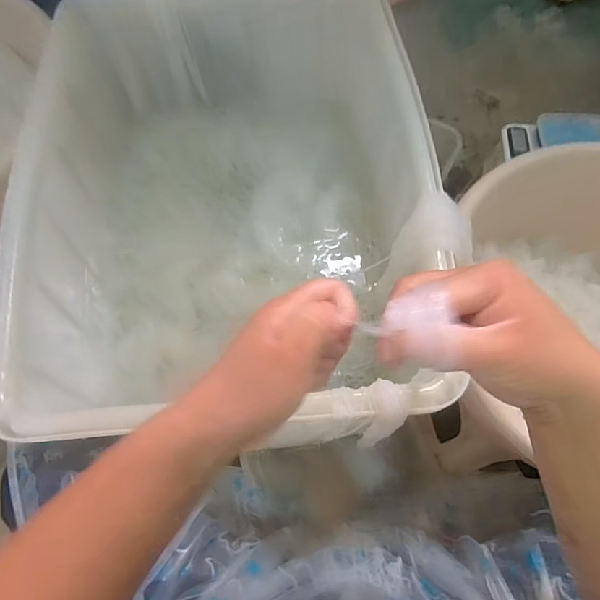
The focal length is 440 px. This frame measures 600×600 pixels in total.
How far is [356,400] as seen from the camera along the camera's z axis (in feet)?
1.374

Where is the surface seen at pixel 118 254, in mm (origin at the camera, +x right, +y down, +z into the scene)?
(-299, -71, 720)

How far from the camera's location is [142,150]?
846 millimetres

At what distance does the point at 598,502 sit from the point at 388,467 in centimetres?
61.6

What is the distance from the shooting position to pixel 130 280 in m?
0.697

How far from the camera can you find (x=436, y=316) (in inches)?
8.29

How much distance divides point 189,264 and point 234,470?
13.88 inches

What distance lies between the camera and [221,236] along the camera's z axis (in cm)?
74.3

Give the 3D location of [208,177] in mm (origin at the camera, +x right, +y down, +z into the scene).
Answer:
(-166, -216, 813)

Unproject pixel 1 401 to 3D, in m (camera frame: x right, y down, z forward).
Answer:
(-0.303, 0.104, 0.426)

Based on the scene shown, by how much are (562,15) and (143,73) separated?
5.095ft

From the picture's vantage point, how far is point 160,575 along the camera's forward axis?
39.9 cm

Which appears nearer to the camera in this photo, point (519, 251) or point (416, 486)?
point (519, 251)

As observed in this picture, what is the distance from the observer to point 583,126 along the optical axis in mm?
832

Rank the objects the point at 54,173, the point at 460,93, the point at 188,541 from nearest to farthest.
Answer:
the point at 188,541 < the point at 54,173 < the point at 460,93

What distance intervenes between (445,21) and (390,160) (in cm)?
114.3

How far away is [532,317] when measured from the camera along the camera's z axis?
219mm

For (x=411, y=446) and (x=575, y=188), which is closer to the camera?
(x=575, y=188)

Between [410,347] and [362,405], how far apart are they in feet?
0.736

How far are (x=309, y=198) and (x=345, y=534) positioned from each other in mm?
535

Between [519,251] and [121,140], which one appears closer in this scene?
[519,251]

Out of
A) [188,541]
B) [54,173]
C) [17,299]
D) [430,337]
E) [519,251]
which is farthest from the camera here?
[519,251]

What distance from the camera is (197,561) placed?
1.381 feet
